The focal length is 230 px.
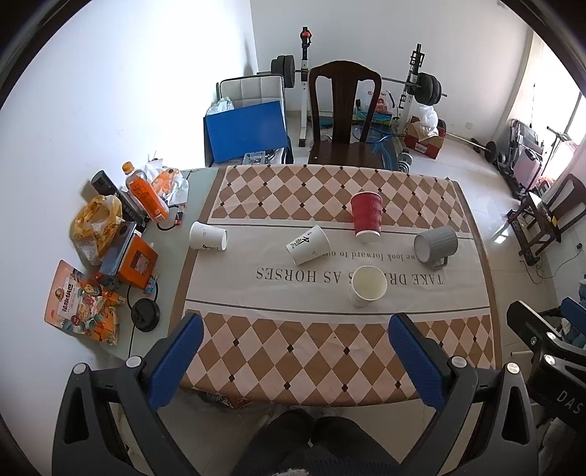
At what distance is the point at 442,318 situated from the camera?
0.457 m

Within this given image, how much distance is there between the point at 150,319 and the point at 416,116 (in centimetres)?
254.9

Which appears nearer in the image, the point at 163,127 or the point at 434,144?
the point at 163,127

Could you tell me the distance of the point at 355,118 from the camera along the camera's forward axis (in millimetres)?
1827

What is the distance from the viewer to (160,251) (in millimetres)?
587

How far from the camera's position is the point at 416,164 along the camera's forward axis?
1.801 meters

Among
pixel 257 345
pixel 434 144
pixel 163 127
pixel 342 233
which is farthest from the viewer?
pixel 434 144

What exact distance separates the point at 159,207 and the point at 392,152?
177.9 centimetres

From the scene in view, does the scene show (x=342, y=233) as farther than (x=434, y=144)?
No

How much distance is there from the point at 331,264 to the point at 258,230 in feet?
0.708

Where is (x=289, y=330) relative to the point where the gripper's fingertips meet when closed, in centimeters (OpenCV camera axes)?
(-1.1, 14.5, 34.2)

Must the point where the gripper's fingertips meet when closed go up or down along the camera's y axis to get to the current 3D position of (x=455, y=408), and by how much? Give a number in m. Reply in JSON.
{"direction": "down", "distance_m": 0.017}

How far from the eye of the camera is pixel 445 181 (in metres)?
0.689

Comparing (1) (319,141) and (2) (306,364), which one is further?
(1) (319,141)

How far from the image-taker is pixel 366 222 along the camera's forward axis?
1.737ft

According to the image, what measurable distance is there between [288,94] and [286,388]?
8.161 ft

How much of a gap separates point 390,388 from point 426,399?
436 mm

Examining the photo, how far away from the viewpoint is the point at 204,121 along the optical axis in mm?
1044

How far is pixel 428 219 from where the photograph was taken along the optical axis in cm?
60.3

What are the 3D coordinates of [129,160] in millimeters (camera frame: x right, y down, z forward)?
(-554, -296, 566)

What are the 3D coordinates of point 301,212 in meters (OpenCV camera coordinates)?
(0.019, -0.101, 0.628)

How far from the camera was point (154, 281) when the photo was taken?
1.757 ft

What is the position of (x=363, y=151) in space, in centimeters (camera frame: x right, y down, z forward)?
(43.4, -60.7, 127.7)

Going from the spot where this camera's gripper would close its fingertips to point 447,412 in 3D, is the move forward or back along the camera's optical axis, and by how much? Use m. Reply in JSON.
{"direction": "back", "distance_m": 0.087}

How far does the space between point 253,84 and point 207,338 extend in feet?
4.427

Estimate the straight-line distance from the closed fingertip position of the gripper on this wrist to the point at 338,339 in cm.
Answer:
37.7

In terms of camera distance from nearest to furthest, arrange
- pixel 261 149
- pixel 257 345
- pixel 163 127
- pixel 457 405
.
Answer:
1. pixel 457 405
2. pixel 257 345
3. pixel 163 127
4. pixel 261 149
